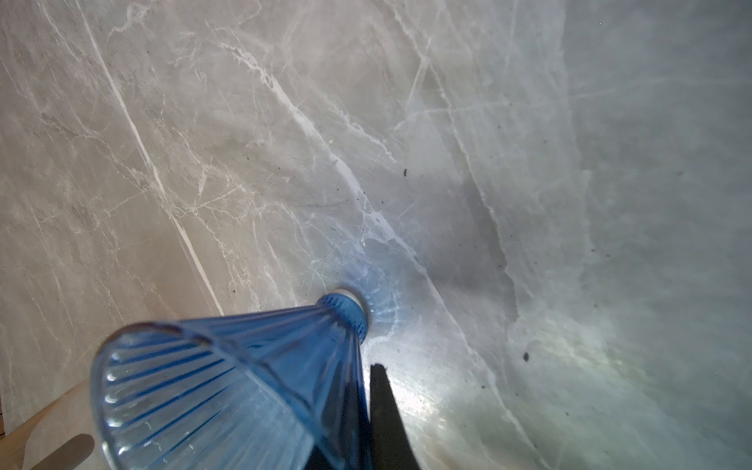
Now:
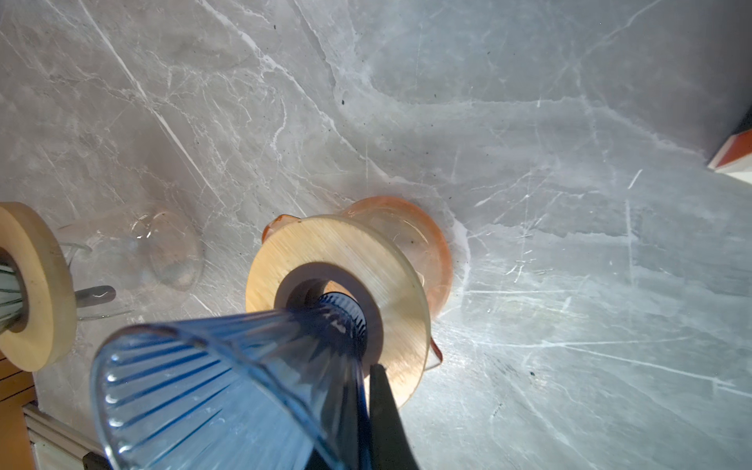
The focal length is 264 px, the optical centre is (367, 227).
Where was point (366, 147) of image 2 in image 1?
[560, 454]
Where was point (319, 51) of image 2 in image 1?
[493, 249]
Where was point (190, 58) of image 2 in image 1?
[240, 165]
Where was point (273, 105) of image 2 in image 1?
[374, 297]
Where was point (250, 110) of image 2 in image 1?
[331, 285]
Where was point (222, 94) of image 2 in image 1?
[285, 240]
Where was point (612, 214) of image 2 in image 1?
out of view
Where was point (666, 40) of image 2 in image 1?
out of view
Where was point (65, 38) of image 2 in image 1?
[65, 71]
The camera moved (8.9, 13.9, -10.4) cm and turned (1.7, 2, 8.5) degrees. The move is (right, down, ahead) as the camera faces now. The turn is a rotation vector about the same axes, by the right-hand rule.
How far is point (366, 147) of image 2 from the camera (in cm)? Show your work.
In image 1: (560, 454)
Lens distortion: small, but non-square pixels can throw off triangulation
Depth: about 21.4 cm
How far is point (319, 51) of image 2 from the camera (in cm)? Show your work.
In image 1: (493, 249)
Lens distortion: small, but non-square pixels can throw off triangulation
Depth: about 21.6 cm
